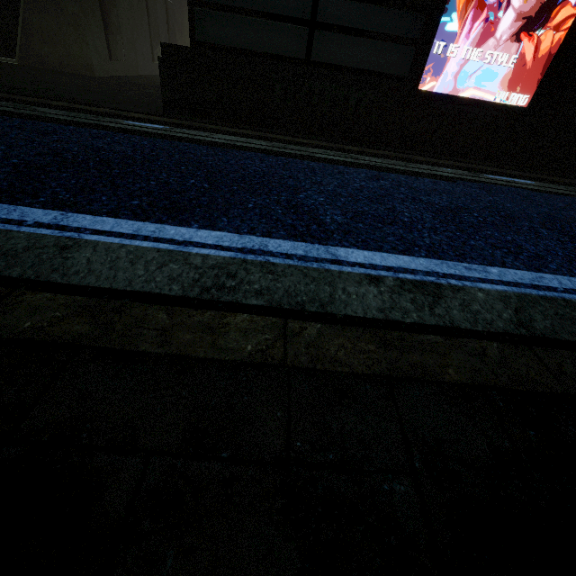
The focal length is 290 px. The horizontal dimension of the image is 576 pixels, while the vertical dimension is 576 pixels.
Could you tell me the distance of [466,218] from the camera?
2.98 meters

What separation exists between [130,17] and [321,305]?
13705mm

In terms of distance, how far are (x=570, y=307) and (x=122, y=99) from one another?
24.9 ft

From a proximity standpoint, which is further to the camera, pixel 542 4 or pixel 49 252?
pixel 542 4

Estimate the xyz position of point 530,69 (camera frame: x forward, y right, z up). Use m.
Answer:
(4.76, 4.01, 3.61)

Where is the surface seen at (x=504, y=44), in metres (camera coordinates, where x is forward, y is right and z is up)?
(4.58, 3.44, 3.87)

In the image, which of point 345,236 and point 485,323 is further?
point 345,236

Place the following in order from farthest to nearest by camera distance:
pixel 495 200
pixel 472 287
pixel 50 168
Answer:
pixel 495 200
pixel 50 168
pixel 472 287

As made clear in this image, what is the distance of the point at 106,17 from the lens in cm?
861

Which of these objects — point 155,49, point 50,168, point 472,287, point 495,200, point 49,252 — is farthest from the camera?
point 155,49

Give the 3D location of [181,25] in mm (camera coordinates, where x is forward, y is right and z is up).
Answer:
(14227, -5268, 12960)

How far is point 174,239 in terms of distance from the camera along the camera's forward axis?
1876 millimetres

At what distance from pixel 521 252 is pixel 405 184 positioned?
5.60 feet

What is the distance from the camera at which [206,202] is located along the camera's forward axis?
2.43 meters

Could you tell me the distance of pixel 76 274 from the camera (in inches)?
59.7

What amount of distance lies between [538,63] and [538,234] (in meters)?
3.96

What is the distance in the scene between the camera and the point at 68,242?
1.70 meters

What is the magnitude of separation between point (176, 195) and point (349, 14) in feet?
15.4

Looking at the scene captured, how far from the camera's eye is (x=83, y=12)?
773cm

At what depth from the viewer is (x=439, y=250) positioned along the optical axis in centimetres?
228

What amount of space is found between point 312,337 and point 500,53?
618 cm

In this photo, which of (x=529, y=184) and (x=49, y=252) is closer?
(x=49, y=252)

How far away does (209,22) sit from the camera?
187 inches
